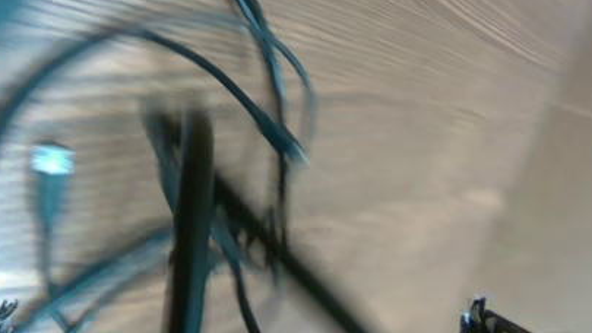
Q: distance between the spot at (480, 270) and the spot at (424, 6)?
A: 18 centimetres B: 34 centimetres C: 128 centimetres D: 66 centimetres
D
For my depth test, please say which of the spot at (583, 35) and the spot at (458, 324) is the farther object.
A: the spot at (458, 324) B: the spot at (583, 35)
A
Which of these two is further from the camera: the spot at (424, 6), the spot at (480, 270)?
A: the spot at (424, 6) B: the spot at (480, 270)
B
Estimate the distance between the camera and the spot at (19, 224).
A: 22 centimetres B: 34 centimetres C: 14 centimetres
A
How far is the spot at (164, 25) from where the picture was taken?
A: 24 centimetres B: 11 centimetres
A
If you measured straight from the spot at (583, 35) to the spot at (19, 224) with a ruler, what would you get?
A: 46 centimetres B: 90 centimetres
B
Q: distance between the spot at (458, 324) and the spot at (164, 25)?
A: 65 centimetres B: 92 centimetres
B
